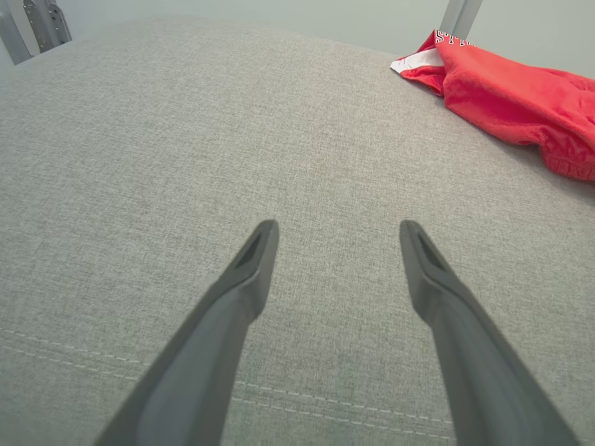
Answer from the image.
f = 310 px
Check which of the spot at pixel (160, 391) and the spot at pixel (108, 186) is farther from the camera.
a) the spot at pixel (160, 391) b) the spot at pixel (108, 186)
Answer:
b) the spot at pixel (108, 186)
Check which of the spot at pixel (211, 375) and the garment at pixel (546, 117) is farther from the camera.
a) the garment at pixel (546, 117) b) the spot at pixel (211, 375)
Answer:
a) the garment at pixel (546, 117)
Check which of the spot at pixel (550, 199) and the spot at pixel (13, 83) is farther from the camera.
a) the spot at pixel (13, 83) b) the spot at pixel (550, 199)
Answer:
a) the spot at pixel (13, 83)
Depth reading at the spot at pixel (276, 169)?
a) 471mm b) 217mm
Answer:
b) 217mm
